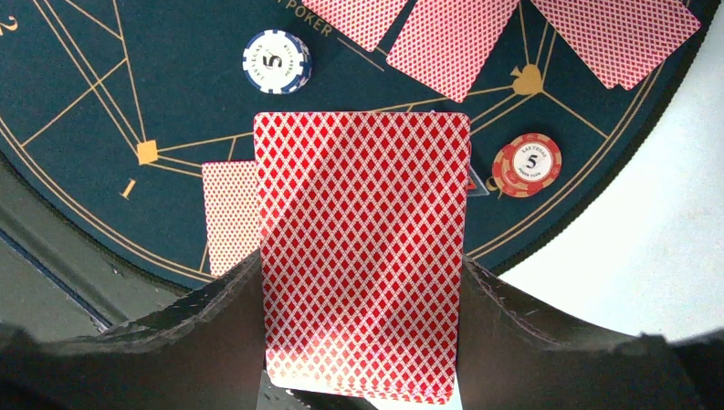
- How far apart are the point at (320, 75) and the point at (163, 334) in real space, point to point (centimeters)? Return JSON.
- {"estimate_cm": 24.8}
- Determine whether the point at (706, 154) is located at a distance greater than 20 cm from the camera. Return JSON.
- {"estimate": true}
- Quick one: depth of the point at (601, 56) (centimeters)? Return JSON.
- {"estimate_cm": 27.5}
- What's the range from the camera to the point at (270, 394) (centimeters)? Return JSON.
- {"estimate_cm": 31.8}
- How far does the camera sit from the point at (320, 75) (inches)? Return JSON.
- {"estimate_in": 11.3}
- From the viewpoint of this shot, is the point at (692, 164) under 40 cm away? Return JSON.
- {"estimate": true}
